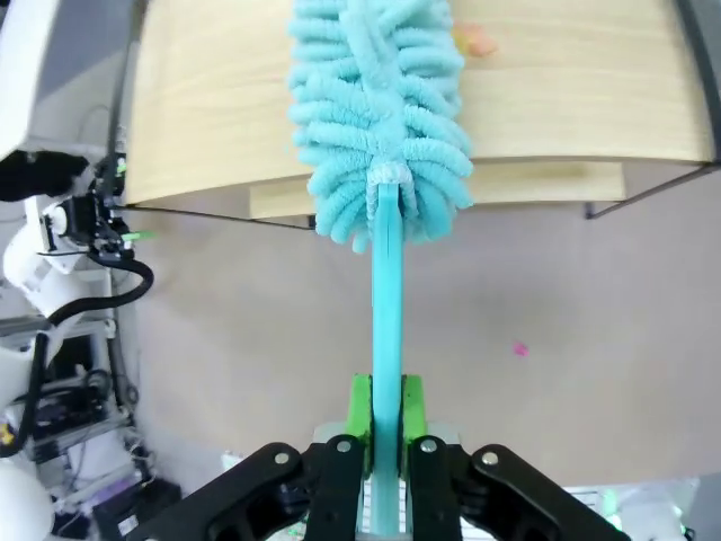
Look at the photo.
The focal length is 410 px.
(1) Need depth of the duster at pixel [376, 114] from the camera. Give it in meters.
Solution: 0.123 m.
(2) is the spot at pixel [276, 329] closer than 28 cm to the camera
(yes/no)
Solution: No.
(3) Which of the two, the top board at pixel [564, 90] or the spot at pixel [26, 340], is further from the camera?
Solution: The spot at pixel [26, 340].
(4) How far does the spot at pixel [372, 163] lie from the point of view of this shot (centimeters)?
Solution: 12.5 cm.
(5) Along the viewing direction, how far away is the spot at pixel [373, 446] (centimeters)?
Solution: 12.3 cm.
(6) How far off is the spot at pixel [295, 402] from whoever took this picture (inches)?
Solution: 24.9 in.
